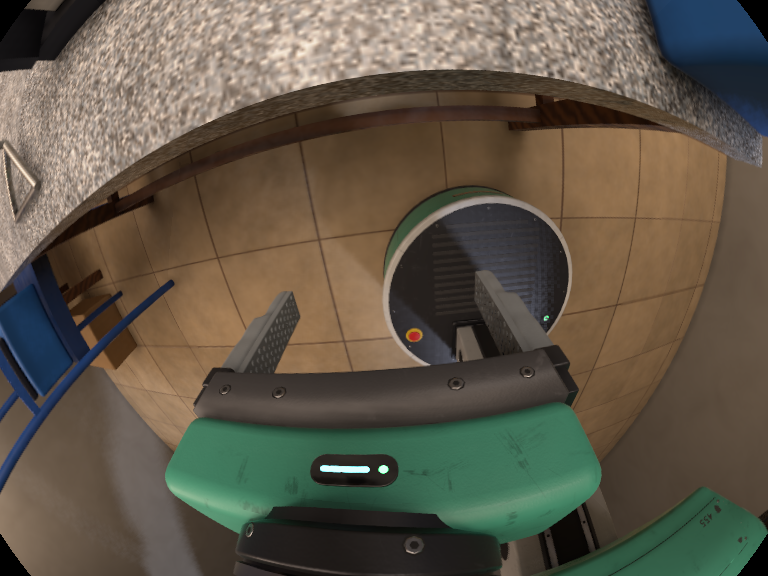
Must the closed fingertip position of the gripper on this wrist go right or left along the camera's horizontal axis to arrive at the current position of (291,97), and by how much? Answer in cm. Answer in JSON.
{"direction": "left", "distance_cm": 4.8}

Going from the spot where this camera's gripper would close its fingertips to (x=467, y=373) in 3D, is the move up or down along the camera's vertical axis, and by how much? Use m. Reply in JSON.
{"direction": "down", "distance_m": 0.019}

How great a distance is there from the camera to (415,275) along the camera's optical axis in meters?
0.692

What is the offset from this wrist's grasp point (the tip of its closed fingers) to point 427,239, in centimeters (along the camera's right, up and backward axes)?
(10.5, 12.1, -48.2)

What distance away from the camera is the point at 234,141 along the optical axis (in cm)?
76.0

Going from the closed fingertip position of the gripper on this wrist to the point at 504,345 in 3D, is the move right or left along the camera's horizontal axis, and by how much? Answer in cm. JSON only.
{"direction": "right", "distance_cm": 5.4}

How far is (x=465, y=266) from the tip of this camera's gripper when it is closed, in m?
0.553

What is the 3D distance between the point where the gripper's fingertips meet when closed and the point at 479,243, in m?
0.548

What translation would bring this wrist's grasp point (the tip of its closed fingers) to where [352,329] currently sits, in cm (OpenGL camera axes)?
(-12.8, -16.5, -94.4)

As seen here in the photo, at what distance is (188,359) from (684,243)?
2890 millimetres

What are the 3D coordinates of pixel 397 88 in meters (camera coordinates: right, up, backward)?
(0.008, 0.119, -0.134)

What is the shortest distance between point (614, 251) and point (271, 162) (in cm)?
142.1

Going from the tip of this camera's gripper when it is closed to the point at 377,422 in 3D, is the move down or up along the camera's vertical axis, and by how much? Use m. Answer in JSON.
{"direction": "down", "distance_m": 0.028}

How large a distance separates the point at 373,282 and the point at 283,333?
864 millimetres

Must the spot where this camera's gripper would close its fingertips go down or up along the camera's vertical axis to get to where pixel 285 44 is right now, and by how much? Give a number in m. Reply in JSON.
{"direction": "up", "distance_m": 0.126}

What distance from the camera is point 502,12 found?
3.12 inches

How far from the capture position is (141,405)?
64.33 inches

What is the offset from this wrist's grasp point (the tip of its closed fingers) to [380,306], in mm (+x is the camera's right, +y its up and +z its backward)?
(-13, -67, -889)

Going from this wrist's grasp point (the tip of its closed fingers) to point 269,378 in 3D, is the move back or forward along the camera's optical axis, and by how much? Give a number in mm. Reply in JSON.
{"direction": "back", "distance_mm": 86}

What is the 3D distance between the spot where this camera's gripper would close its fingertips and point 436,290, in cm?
56.2
